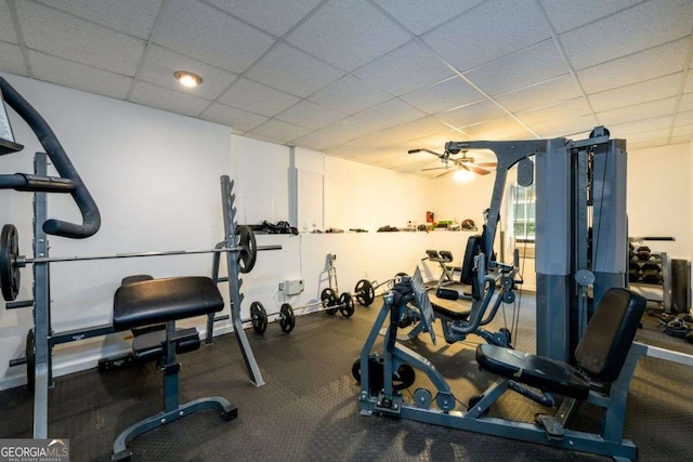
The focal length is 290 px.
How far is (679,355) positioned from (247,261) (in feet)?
9.01

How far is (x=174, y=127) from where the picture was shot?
3.20m

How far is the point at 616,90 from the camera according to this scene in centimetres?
269

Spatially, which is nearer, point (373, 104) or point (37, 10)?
point (37, 10)

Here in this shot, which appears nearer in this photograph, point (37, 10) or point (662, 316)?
point (37, 10)

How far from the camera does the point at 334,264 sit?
16.0 feet

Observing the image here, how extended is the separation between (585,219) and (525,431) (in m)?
1.55

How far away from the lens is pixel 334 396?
7.46ft

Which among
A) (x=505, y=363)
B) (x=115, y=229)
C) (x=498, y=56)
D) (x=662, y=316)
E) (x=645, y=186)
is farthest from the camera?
(x=645, y=186)

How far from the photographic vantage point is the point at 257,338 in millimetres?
3467

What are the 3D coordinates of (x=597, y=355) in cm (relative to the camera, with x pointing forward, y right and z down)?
(153, 130, 65)

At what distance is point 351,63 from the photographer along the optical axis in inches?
89.4

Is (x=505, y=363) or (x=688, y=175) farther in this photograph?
(x=688, y=175)

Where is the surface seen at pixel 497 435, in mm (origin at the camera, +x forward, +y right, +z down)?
(1828, 937, 1269)

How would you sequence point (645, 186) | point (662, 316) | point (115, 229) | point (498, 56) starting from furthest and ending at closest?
point (645, 186)
point (662, 316)
point (115, 229)
point (498, 56)

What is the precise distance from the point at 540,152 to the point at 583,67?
0.78m

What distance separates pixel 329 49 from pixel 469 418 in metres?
2.65

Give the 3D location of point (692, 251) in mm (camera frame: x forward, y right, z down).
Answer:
(4168, 4892, 291)

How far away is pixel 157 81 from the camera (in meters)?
2.52

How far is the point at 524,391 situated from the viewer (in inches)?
77.2

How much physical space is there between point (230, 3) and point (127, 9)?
611mm

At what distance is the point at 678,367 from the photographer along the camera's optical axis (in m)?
2.69

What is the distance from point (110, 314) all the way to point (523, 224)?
6.99 metres
